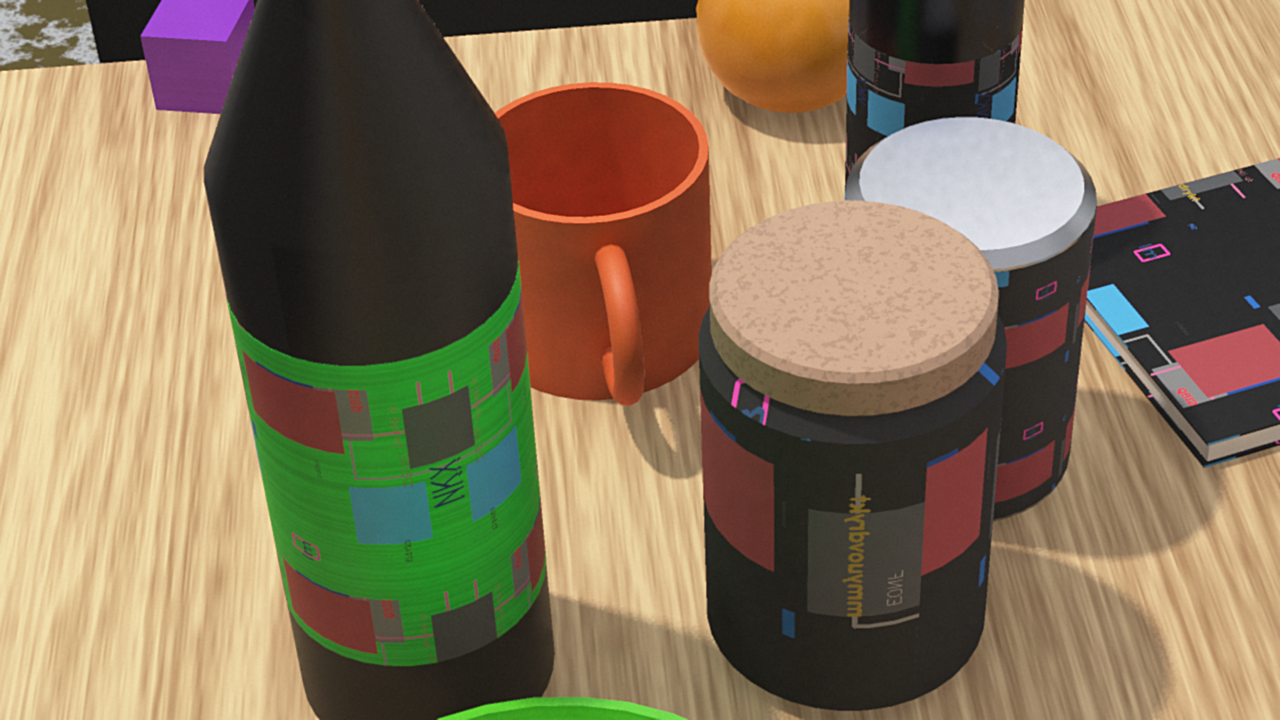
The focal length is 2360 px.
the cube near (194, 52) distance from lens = 36.1 in.
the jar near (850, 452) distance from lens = 24.2 in.
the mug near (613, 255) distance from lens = 29.5 in.
